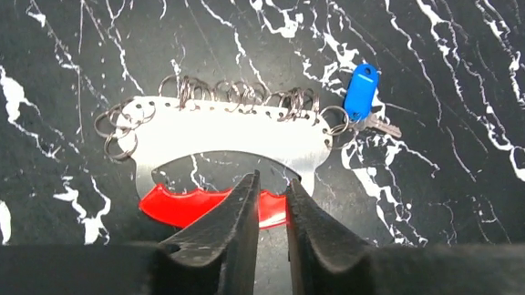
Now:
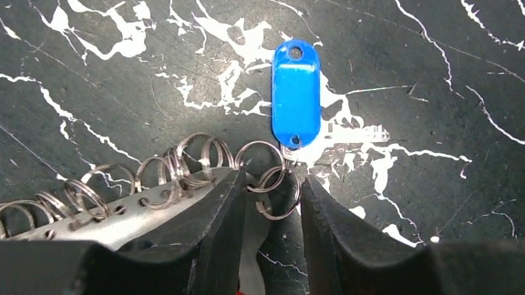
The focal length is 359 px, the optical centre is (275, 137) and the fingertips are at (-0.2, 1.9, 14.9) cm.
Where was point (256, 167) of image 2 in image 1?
[329, 121]
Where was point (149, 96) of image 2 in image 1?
[287, 60]
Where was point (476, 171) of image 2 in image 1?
[440, 176]
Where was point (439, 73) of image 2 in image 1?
[435, 114]
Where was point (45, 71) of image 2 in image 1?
[240, 25]
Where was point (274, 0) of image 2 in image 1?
[364, 41]
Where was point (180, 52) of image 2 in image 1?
[310, 46]
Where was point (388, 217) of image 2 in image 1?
[387, 182]
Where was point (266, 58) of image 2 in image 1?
[351, 68]
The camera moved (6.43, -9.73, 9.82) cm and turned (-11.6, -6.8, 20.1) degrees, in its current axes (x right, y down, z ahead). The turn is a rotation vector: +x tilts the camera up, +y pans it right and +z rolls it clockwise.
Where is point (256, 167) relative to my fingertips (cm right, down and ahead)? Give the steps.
Same point in image 1: (329, 121)
Lens distortion: small
Corrected for the turn = (329, 121) rotated by (11.6, 6.8, -20.1) degrees = (353, 20)
Shift in y = 20 - 167 = -147 px
Pixels from centre = 20 - 137 = -117 px
Depth = (focal length × move down - pixels from centre × move ahead) / shift = (359 × (-9.73) - (-117) × 9.82) / (-147) = (-3493.07 - (-1148.94)) / (-147) = -2344.13 / (-147) = 15.9 cm
Right of the camera = (x - centre x) × depth / focal length = (256 - 275) × 15.9 / 359 = -0.8 cm
Down from the camera = (y - centre y) × depth / focal length = (167 - 137) × 15.9 / 359 = 1.3 cm
From the fingertips = (right, down, depth) - fingertips = (-0.8, 1.3, 15.9) - (-0.2, 1.9, 14.9) = (-0.6, -0.6, 1.0) cm
Between the fingers? maybe
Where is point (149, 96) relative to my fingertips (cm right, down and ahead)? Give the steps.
Same point in image 1: (287, 60)
Lens distortion: small
Corrected for the turn = (287, 60) rotated by (11.6, 6.8, -20.1) degrees = (289, -27)
Shift in x = 289 - 149 = 140 px
Pixels from centre = 289 - 275 = 14 px
Depth = (focal length × move right - pixels from centre × move ahead) / shift = (359 × 6.43 - 14 × 9.82) / 140 = (2308.37 - 137.48) / 140 = 2170.89 / 140 = 15.5 cm
Right of the camera = (x - centre x) × depth / focal length = (149 - 275) × 15.5 / 359 = -5.4 cm
Down from the camera = (y - centre y) × depth / focal length = (96 - 137) × 15.5 / 359 = -1.8 cm
From the fingertips = (right, down, depth) - fingertips = (-5.4, -1.8, 15.5) - (-0.2, 1.9, 14.9) = (-5.2, -3.7, 0.6) cm
Between the fingers? no
